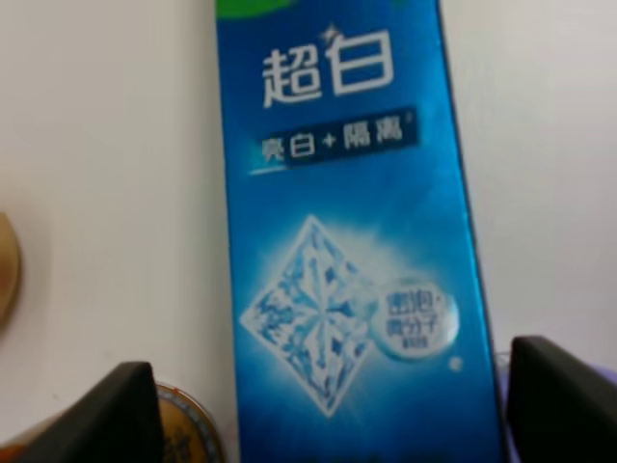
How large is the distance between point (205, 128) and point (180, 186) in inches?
0.89

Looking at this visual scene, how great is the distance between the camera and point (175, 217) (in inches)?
8.28

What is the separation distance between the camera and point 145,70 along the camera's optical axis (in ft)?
0.70

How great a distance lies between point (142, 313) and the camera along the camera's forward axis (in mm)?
210

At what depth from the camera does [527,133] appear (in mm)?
199

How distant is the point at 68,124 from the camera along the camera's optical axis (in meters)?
0.21

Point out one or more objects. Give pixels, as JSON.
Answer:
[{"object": "box", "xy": [347, 242]}]

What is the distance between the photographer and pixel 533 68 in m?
0.20

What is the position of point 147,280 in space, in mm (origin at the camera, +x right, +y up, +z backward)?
(-59, -16, -211)

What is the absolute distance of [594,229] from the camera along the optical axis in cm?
19.5

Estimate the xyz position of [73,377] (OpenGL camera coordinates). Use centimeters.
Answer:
(-8.5, -5.1, -21.0)

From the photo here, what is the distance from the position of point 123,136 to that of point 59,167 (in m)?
0.03

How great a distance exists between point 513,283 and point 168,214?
0.402ft

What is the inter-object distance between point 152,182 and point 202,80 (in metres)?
0.04

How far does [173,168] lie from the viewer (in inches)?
8.30
